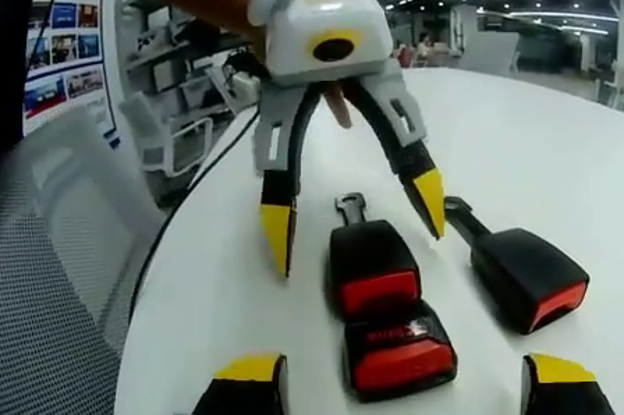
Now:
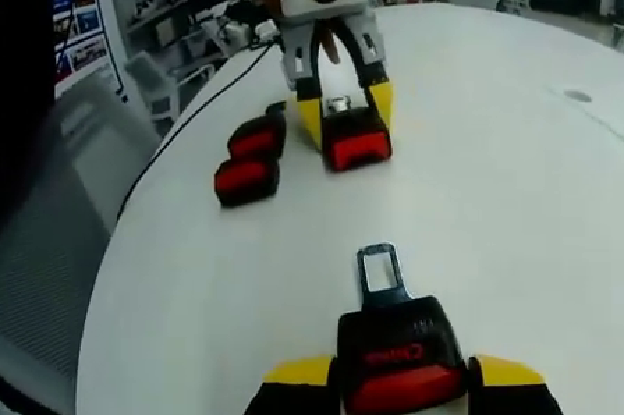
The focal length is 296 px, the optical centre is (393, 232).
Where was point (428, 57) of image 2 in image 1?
[499, 141]
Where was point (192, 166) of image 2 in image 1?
[250, 285]
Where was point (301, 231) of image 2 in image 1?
out of view
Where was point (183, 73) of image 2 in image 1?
[178, 123]
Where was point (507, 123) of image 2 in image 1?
out of view
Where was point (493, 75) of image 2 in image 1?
[581, 170]
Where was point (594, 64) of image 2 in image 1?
out of view
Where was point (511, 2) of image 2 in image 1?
[499, 64]
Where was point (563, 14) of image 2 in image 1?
[548, 74]
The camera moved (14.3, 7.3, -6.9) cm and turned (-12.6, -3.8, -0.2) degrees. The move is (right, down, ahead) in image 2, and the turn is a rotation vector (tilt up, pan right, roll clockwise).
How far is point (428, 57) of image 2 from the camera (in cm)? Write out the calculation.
In image 1: (499, 141)
Lens distortion: too large to triangulate
Depth ≈ 46.6 cm
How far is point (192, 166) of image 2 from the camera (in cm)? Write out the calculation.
In image 1: (250, 285)
Lens distortion: too large to triangulate
Depth ≈ 28.8 cm
